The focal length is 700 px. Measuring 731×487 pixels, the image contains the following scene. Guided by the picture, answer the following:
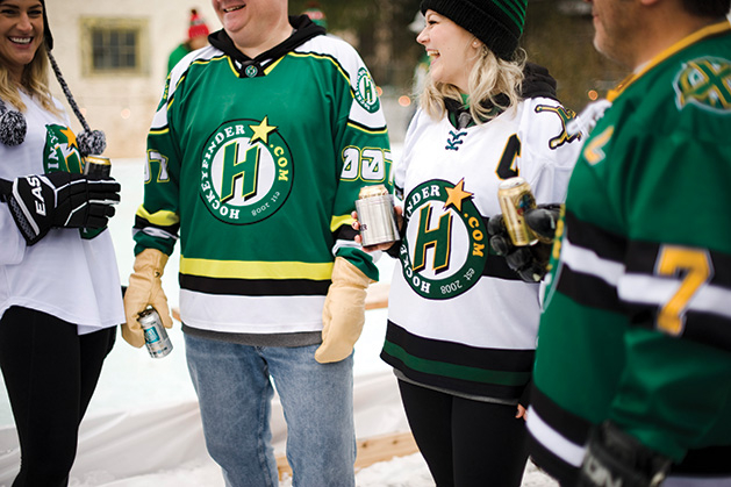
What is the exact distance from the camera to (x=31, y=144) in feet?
6.68

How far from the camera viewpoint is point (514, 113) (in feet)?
5.80

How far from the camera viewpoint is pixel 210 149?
197 cm

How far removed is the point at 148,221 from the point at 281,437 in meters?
1.44

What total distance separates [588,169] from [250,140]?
109 centimetres

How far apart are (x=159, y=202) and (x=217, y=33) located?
545mm

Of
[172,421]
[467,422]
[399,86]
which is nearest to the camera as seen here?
[467,422]

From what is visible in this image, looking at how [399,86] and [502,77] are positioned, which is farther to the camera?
[399,86]

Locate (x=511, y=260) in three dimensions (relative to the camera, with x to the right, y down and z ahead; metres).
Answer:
(0.31, 0.04, 1.49)

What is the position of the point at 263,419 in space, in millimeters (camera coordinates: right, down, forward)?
(-305, 523, 2098)

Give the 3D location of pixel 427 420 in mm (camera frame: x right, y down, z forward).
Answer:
(162, 465, 1853)

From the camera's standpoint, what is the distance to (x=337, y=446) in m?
1.97

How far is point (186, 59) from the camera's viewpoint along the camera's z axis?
6.94 ft

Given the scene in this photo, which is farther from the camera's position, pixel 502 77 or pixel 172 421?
pixel 172 421

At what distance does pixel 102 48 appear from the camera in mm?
11641

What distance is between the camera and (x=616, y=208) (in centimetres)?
101

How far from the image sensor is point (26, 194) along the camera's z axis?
1.92m

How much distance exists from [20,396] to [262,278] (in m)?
0.77

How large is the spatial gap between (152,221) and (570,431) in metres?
1.46

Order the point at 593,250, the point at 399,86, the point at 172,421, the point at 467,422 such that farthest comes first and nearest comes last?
the point at 399,86, the point at 172,421, the point at 467,422, the point at 593,250

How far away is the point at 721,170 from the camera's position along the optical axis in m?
0.93

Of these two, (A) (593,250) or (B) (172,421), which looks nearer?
(A) (593,250)

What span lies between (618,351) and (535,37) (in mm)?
18116
